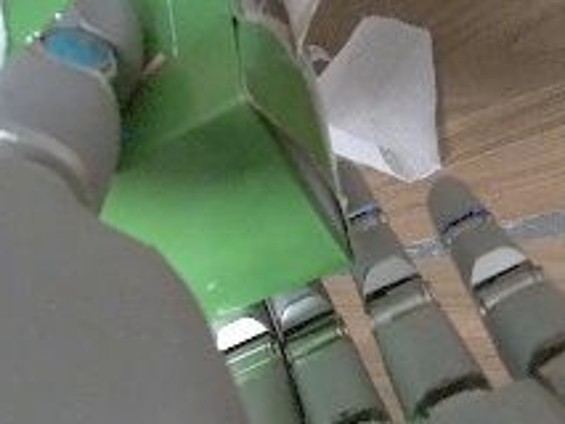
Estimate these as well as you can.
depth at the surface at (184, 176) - 11.1 cm.
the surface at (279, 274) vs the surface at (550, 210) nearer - The surface at (279, 274).
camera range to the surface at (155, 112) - 11.0 cm.
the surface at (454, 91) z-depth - 29.5 cm.
